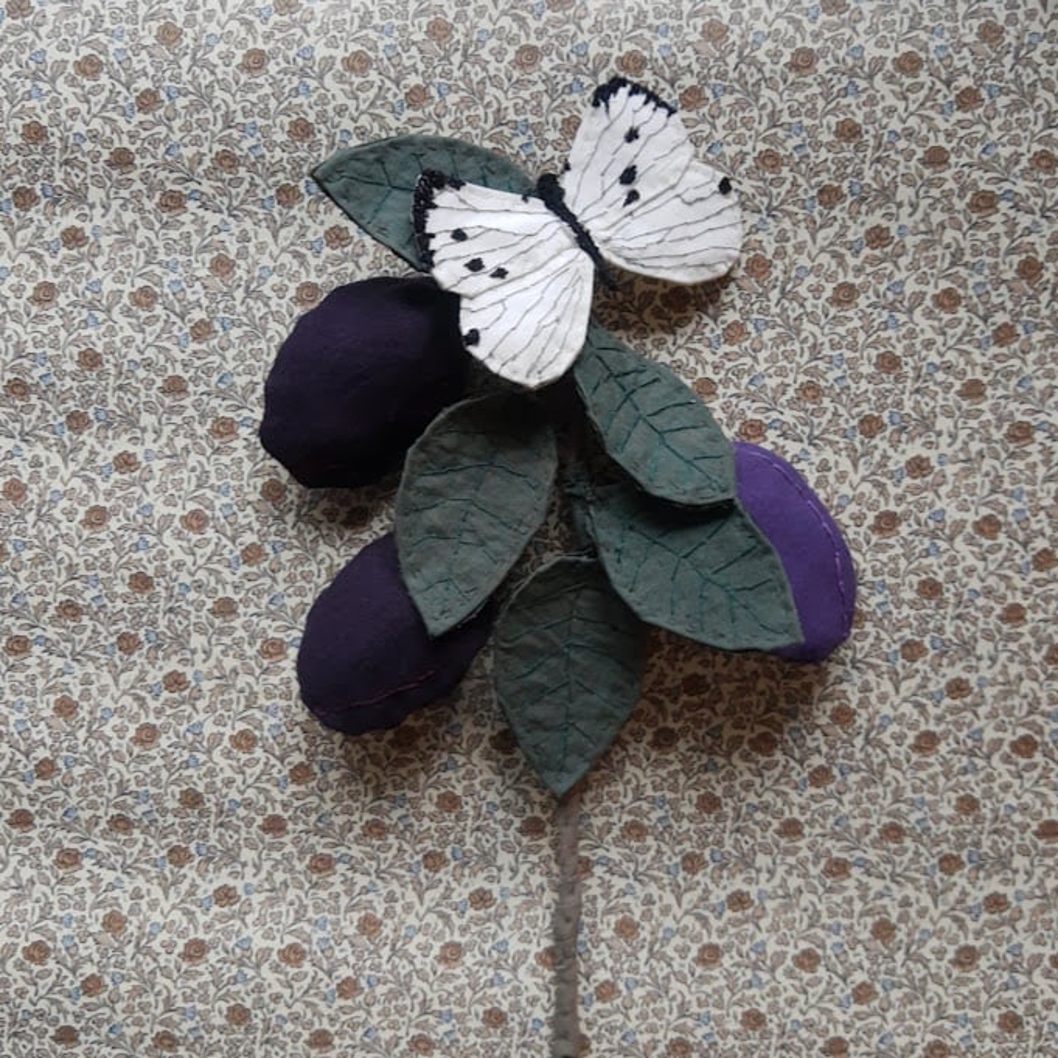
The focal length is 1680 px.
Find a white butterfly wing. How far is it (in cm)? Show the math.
Location: (507, 277)
Endpoints: (437, 173), (567, 368)
Apparent size = √((567 − 437)² + (368 − 173)²) = 234 px
Physical size ≈ 5.7 cm
Depth = focal length × physical size / apparent size = 1680 × 5.7 / 234 = 40.9 cm
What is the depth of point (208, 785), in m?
0.445
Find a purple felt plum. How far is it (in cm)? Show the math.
Location: (800, 549)
Endpoints: (755, 445), (839, 645)
Apparent size = √((839 − 755)² + (645 − 445)²) = 217 px
Physical size ≈ 5.4 cm
Depth = focal length × physical size / apparent size = 1680 × 5.4 / 217 = 41.8 cm
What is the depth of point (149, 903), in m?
0.446
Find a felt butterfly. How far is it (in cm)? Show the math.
Location: (577, 233)
Endpoints: (462, 299), (704, 165)
Apparent size = √((704 − 462)² + (299 − 165)²) = 277 px
Physical size ≈ 6.9 cm
Depth = focal length × physical size / apparent size = 1680 × 6.9 / 277 = 41.8 cm
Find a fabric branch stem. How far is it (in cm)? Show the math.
Location: (567, 926)
Endpoints: (564, 1057), (577, 783)
Apparent size = √((577 − 564)² + (1057 − 783)²) = 274 px
Physical size ≈ 7.1 cm
Depth = focal length × physical size / apparent size = 1680 × 7.1 / 274 = 43.5 cm
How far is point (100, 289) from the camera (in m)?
0.452
